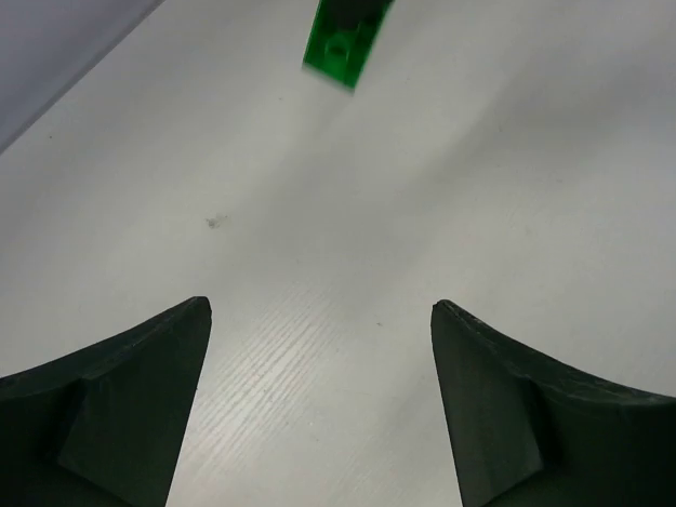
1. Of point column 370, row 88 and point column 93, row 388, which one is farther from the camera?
Point column 370, row 88.
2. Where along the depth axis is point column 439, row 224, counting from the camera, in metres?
0.360m.
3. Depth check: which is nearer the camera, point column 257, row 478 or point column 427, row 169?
Point column 257, row 478.
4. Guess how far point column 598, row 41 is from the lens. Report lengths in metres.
0.393m.
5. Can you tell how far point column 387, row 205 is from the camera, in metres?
0.372m.
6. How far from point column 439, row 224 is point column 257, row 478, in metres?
0.249m.
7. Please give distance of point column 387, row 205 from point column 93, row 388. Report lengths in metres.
0.315m.
